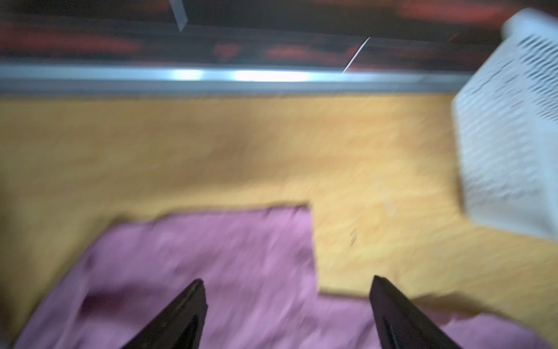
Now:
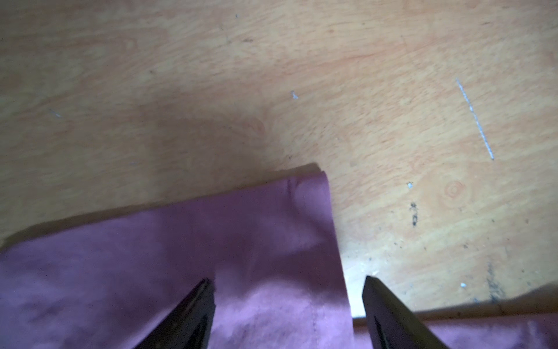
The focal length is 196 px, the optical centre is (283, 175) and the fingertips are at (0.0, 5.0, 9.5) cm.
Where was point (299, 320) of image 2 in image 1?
[290, 280]
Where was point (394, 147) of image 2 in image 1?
[343, 201]
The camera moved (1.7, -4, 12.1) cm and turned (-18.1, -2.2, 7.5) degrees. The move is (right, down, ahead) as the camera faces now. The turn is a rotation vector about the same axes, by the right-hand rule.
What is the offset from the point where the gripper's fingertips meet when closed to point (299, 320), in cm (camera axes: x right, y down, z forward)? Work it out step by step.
Same point in image 1: (290, 280)
Lens distortion: small
Without the rotation = (290, 280) rotated by (18.1, 2.2, -7.5) degrees = (305, 208)
Shift in y = 208 - 320 = -112 px
Pixels from centre = 208 - 175 = 33 px
Depth = (focal length · move down - pixels from centre · move ahead) / shift = (196 · (-4) - 33 · 12.1) / (-112) = (-784 - 399.3) / (-112) = -1183.3 / (-112) = 10.6 cm
Right of the camera ≈ 0.9 cm
Down from the camera ≈ 7.4 cm
From the fingertips = (right, down, depth) - fingertips = (0.9, 7.4, 10.6) - (0.0, 5.0, 9.5) = (0.9, 2.4, 1.1) cm
Would closing now pinch that exact spot? no
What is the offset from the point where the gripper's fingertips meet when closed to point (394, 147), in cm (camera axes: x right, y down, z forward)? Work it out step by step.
Same point in image 1: (343, 201)
Lens distortion: small
Without the rotation = (343, 201) rotated by (18.1, 2.2, -7.5) degrees = (351, 130)
Shift in x = 351 - 394 = -43 px
Pixels from centre = 351 - 283 = 68 px
Depth = (focal length · move right - pixels from centre · move ahead) / shift = (196 · 1.7 - 68 · 12.1) / (-43) = (333.2 - 822.8) / (-43) = -489.6 / (-43) = 11.4 cm
Right of the camera = (x - centre x) · depth / focal length = (394 - 283) · 11.4 / 196 = 6.5 cm
Down from the camera = (y - centre y) · depth / focal length = (147 - 175) · 11.4 / 196 = -1.6 cm
From the fingertips = (right, down, depth) - fingertips = (6.5, -1.6, 11.4) - (0.0, 5.0, 9.5) = (6.5, -6.6, 1.9) cm
Would closing now pinch that exact spot? no
